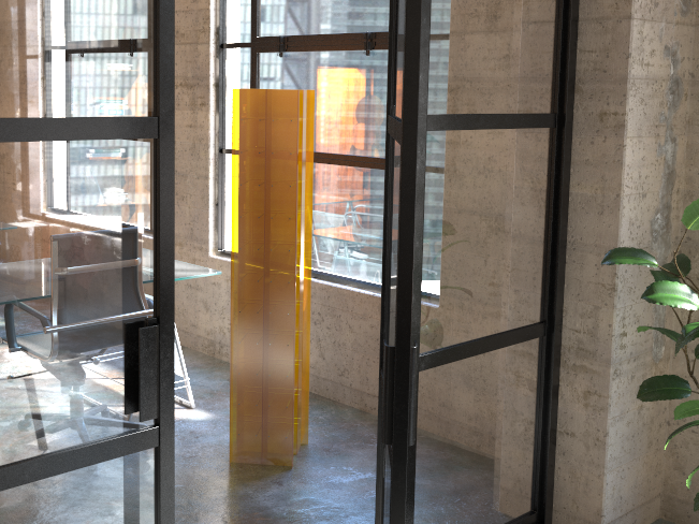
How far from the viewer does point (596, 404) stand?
3488 mm

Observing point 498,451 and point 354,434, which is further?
point 354,434

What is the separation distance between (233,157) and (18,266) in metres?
2.04

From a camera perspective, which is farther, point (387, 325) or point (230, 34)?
point (230, 34)

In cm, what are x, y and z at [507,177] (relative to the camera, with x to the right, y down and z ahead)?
(53, -29, 323)

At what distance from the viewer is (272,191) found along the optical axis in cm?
402

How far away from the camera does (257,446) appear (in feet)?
13.9

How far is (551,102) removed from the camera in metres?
3.36

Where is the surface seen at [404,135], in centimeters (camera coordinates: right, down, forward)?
(12, -27, 201)

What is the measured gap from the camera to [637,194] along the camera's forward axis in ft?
11.1

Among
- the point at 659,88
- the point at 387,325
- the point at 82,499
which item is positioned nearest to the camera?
the point at 82,499

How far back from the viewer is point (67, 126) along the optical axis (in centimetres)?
204

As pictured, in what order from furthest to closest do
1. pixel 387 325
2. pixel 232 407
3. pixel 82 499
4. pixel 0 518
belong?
pixel 232 407, pixel 387 325, pixel 82 499, pixel 0 518

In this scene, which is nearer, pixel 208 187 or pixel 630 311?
pixel 630 311

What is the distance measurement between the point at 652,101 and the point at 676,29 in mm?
296

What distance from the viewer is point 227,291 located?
5.69 m

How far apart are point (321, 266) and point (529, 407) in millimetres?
1905

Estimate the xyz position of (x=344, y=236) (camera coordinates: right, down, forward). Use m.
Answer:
(-0.03, -0.13, 5.03)

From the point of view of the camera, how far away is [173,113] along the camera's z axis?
2229 millimetres

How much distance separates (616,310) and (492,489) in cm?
76

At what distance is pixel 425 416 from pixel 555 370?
0.69 metres

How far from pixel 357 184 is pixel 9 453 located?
306 cm

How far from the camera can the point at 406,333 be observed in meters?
2.08
